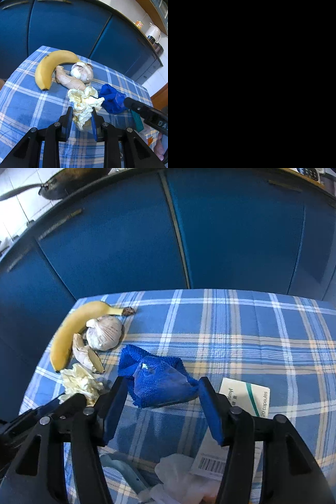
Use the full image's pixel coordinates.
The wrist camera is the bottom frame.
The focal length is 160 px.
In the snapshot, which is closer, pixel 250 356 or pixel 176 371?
pixel 176 371

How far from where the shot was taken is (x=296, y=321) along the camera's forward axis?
167mm

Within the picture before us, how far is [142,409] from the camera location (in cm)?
15.5

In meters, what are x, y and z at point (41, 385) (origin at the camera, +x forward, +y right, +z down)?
(0.204, -0.223, 0.087)

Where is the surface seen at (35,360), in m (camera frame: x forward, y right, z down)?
(0.665, -0.759, 0.136)

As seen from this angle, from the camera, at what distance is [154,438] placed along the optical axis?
133 millimetres

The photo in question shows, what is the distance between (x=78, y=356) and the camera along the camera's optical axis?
0.637ft

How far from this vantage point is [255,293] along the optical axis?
0.21 m

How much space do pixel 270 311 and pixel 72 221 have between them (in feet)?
1.55

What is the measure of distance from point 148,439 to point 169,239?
429 millimetres

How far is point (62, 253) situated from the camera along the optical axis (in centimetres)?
33.3

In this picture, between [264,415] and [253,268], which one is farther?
[253,268]

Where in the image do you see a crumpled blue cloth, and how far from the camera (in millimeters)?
(157, 379), 138 millimeters

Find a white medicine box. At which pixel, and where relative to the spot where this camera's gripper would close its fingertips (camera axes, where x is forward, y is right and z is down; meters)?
(243, 400), offset (-0.013, 0.065, 0.015)

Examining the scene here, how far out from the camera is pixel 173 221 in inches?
12.87

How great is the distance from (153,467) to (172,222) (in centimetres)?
46.8

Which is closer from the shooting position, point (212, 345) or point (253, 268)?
point (212, 345)

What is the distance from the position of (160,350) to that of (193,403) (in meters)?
0.08

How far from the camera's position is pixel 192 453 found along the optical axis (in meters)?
0.12
